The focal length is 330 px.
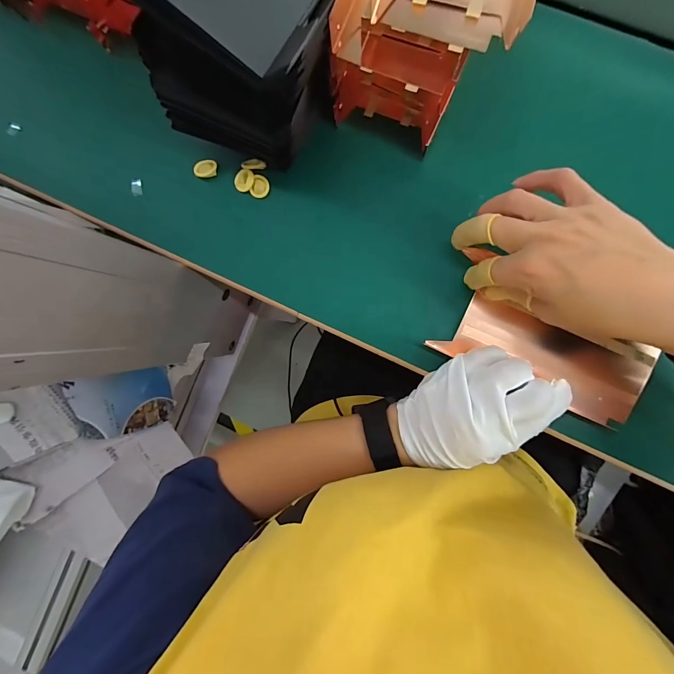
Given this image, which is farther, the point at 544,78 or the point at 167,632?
the point at 544,78

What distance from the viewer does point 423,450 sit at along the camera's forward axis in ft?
0.86

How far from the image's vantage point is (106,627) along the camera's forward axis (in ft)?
0.60

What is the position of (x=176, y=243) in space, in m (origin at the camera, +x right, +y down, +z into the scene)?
(-0.146, -0.087, 0.300)

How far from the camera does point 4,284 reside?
27.0 cm

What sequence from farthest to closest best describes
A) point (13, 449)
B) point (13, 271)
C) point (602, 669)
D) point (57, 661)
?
1. point (13, 449)
2. point (13, 271)
3. point (57, 661)
4. point (602, 669)

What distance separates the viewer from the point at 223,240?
29.8 centimetres

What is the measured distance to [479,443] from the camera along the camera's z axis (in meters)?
0.22

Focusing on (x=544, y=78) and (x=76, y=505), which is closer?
(x=544, y=78)

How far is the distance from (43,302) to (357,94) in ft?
1.14

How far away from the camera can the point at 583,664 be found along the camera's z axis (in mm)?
147

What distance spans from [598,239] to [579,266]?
0.82 inches

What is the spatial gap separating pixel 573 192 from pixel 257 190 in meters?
0.24

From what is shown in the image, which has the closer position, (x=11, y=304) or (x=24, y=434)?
(x=11, y=304)

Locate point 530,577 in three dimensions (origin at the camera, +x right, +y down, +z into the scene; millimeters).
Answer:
(102, 125, 178)

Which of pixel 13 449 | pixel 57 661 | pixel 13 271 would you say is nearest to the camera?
pixel 57 661

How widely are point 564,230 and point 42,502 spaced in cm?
53.1

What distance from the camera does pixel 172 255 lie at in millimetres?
288

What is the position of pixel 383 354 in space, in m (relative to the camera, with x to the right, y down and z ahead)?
(0.041, 0.013, 0.284)

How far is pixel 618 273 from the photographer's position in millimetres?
168

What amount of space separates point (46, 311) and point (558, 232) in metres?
0.43

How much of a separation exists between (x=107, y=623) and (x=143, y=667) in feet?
0.13

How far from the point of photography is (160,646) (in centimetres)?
17.0
